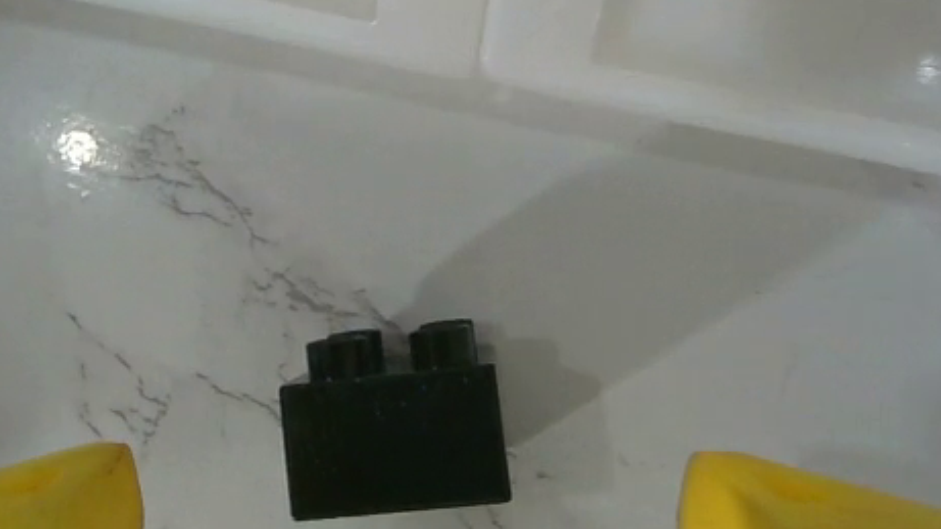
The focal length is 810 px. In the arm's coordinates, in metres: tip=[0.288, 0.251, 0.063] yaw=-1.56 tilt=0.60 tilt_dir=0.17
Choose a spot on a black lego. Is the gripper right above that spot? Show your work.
Black lego: at (394, 440)
Going straight down, the gripper lands at: (426, 460)
Offset right in the picture ≈ -0.005 m
Offset up in the picture ≈ 0.003 m
Picture right, in the arm's axes = (cos(yaw), sin(yaw)) = (cos(-1.56), sin(-1.56)) = (0.011, -1.000)
Picture up, in the arm's axes = (-sin(yaw), cos(yaw)) = (1.000, 0.011)
Move = offset right * picture right + offset up * picture up = -0.005 * (0.011, -1.000) + 0.003 * (1.000, 0.011) = (0.003, 0.005) m
Target = tip + move = (0.288, 0.251) + (0.003, 0.005) = (0.291, 0.256) m
Distance to move = sqrt(0.003^2 + 0.005^2) = 0.006 m
Lined up (within 0.02 m)? 0.006 < 0.02, so yes
